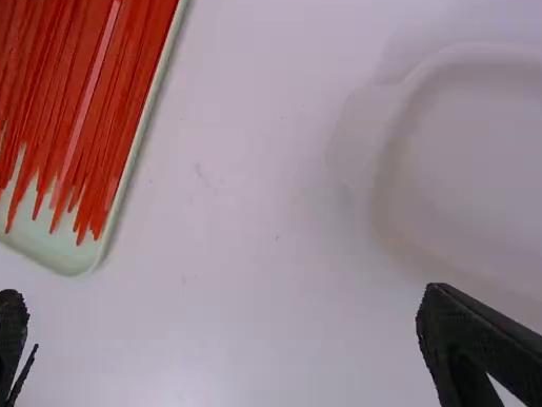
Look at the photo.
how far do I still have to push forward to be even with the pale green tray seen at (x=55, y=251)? about 206 millimeters
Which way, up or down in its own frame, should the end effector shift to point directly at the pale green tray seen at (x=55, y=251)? down
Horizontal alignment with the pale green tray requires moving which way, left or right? left
